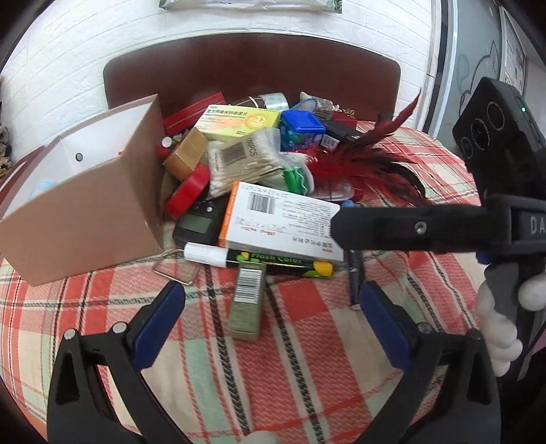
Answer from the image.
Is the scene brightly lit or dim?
Brightly lit
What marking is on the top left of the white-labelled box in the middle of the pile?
A barcode
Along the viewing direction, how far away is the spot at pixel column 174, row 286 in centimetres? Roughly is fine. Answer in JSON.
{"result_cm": 10}
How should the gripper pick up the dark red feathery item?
Gently, to avoid crushing it
